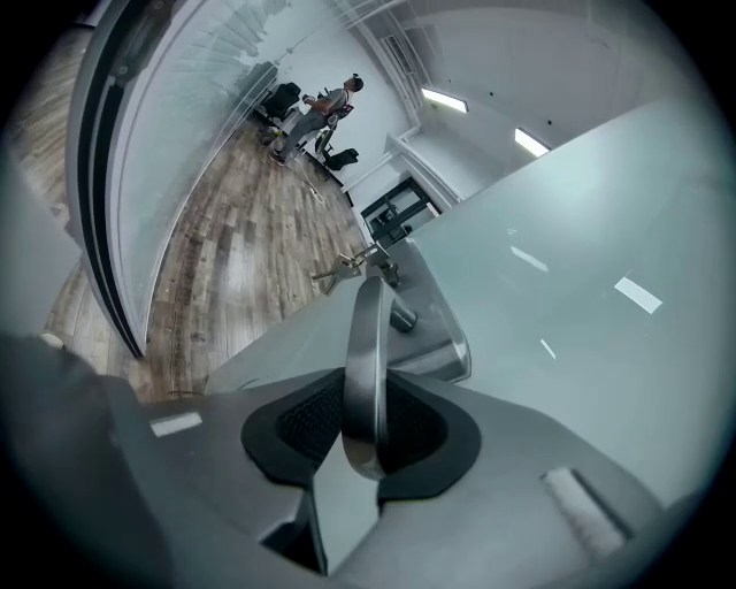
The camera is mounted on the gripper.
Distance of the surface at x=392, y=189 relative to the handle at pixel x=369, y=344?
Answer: Approximately 4.28 m.
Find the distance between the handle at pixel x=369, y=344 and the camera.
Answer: Approximately 0.10 m.
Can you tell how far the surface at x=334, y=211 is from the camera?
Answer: Approximately 2.91 m.
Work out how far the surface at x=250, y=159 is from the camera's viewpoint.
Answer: Approximately 1.55 m.
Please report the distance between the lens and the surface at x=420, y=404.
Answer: Approximately 0.07 m.
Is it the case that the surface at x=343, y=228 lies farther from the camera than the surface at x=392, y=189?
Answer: Nope.
